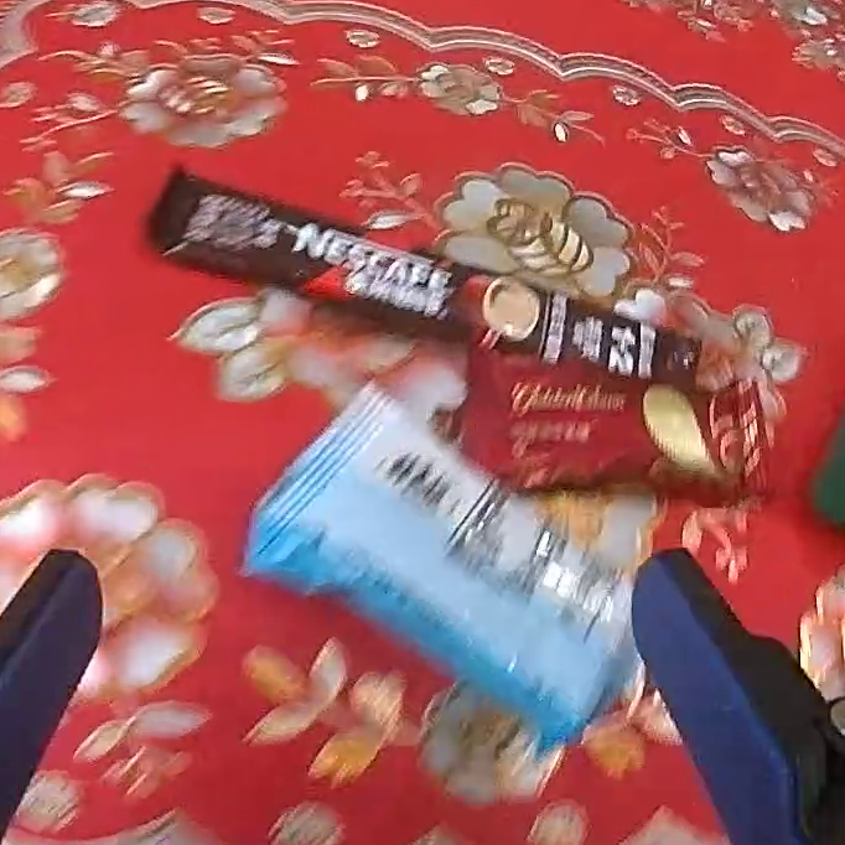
Could you tell me whether the light-blue packet would fit into a gap 6 centimetres wide? Answer yes or no. Answer: yes
Is the light-blue packet nearer to the camera than the red candy wrapper located at (537, 428), or the other way round? Answer: the light-blue packet
